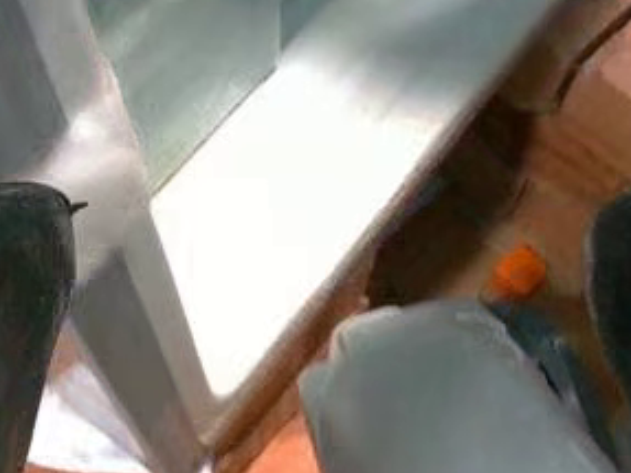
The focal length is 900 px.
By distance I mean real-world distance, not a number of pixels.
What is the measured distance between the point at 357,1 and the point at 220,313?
174 millimetres

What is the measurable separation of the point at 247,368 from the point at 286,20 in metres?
0.165

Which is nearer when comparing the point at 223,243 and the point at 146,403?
the point at 146,403

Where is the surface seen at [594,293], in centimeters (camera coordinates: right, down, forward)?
(3.2, 0.6, 10.6)

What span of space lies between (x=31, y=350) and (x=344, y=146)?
319 mm

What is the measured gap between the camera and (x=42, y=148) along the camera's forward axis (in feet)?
0.530

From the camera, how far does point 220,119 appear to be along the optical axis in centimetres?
40.1

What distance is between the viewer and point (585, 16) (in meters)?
0.514

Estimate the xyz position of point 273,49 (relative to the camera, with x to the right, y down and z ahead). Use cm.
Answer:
(-2.0, -8.8, 41.2)

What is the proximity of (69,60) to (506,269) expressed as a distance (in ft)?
1.727

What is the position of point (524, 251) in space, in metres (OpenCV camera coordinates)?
(0.147, 0.010, 0.643)

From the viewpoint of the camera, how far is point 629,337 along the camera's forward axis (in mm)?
96

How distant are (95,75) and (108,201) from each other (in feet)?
0.116

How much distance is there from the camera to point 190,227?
0.377 m

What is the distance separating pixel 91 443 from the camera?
364 millimetres

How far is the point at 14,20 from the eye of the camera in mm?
133

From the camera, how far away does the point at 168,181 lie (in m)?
0.389

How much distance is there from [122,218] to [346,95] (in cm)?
23.3

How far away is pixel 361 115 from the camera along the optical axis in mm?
407
